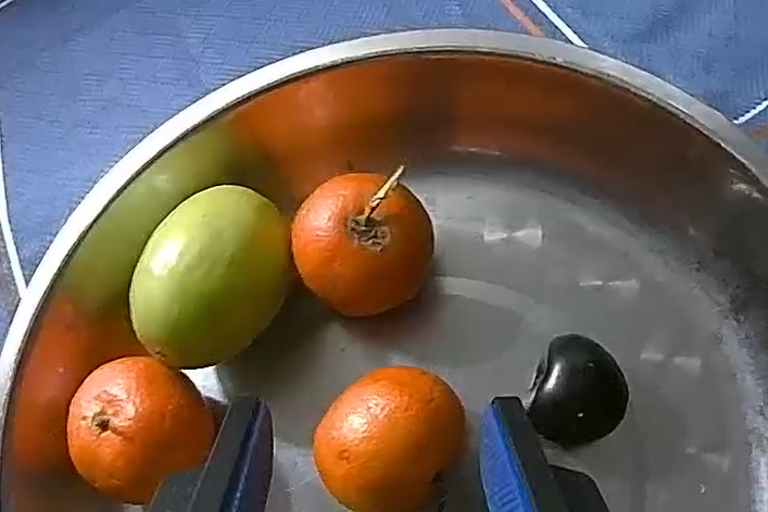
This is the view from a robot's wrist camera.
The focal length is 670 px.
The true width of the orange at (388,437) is 2.9 centimeters.
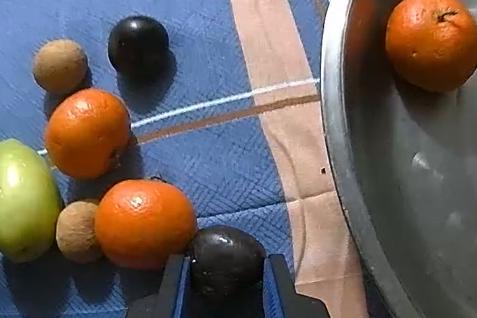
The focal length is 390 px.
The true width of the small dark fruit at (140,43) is 2.7 centimeters.
